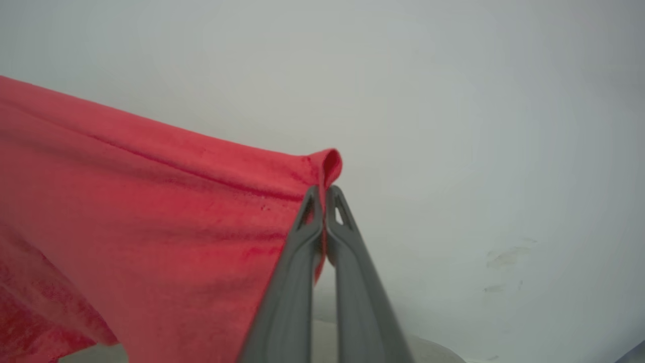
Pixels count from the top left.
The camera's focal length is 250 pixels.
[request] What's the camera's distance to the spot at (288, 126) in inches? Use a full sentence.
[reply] The range from the camera to the spot at (288, 126) is 16.2 inches.
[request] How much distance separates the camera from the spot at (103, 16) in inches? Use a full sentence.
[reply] In camera coordinates, the spot at (103, 16) has a depth of 13.8 inches.
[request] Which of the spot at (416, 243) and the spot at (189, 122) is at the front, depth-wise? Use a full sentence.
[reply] Comparing the spot at (416, 243) and the spot at (189, 122), the smaller distance from the camera belongs to the spot at (189, 122).
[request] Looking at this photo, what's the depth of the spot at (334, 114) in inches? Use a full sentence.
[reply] The camera is separated from the spot at (334, 114) by 15.9 inches.
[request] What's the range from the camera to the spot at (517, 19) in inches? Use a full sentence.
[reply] The range from the camera to the spot at (517, 19) is 14.4 inches.
